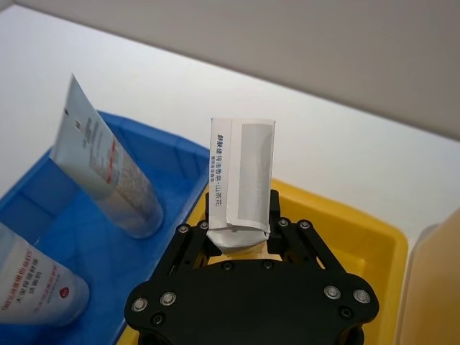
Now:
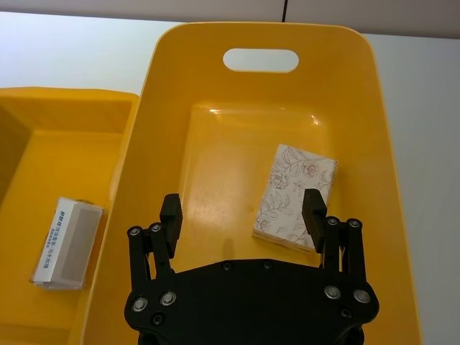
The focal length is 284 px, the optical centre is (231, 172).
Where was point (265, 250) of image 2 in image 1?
out of view
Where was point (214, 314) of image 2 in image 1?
on the gripper
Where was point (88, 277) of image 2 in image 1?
out of view
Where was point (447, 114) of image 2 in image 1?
out of view
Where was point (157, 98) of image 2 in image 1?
out of view
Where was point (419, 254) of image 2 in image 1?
out of view
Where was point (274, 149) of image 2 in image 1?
out of view
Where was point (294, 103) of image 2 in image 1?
out of view
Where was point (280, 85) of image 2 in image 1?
out of view
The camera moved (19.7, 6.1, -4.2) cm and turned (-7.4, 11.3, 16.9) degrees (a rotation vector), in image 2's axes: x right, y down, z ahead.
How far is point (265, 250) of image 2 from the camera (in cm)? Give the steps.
In image 1: out of view, so can't triangulate
Depth ≈ 29.2 cm
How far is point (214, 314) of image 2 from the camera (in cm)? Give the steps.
In image 1: it moves with the camera, so can't triangulate
Depth ≈ 10.3 cm
